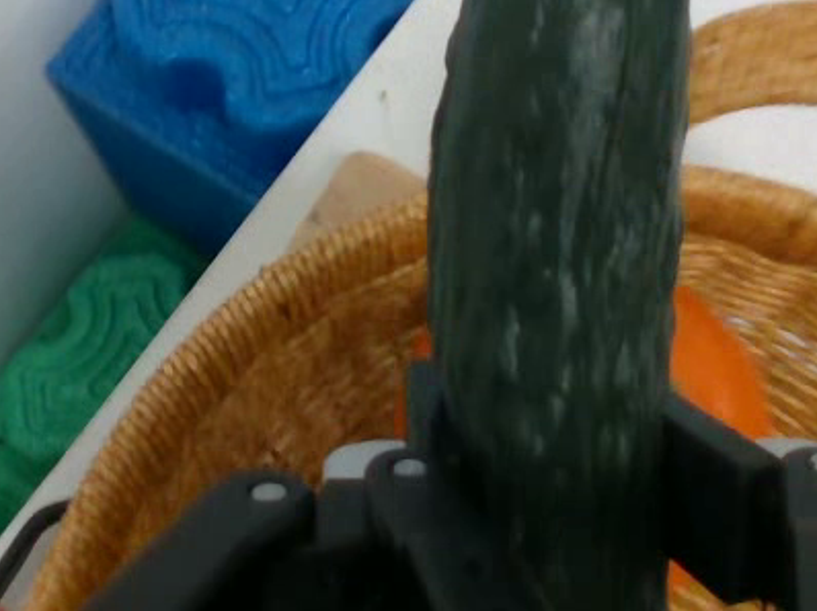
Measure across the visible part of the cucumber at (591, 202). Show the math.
Real size ≈ 3.1 cm
Endpoints: (429, 195), (681, 207)
Size in the image = √((681 − 429)² + (207 − 195)²) = 252 px
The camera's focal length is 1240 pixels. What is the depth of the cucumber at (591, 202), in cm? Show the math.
Distance = focal length × real size ÷ size in the image = 1240 × 3.1 ÷ 252 = 15.3 cm
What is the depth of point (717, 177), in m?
0.293
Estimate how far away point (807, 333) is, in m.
0.321
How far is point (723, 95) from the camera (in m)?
0.265
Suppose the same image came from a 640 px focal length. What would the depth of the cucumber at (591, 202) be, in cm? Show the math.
Distance = focal length × real size ÷ size in the image = 640 × 3.1 ÷ 252 = 7.9 cm
